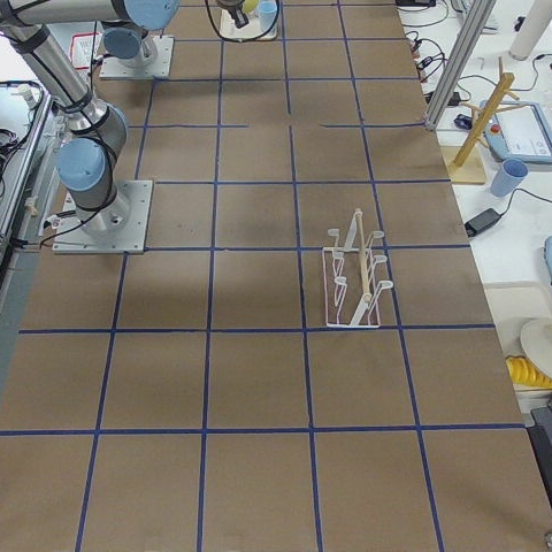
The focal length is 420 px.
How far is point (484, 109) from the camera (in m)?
1.234
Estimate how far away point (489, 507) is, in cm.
86.6
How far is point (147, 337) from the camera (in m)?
1.053
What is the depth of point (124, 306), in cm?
109.4
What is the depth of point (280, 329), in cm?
106.1
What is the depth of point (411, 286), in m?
1.116
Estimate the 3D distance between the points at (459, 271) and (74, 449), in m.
1.042
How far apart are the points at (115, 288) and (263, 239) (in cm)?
42.2
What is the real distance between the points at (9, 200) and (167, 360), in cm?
157.1
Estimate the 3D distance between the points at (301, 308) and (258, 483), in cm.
41.7
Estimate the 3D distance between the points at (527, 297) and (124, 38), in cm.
142.0
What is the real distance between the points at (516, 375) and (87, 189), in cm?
114.8
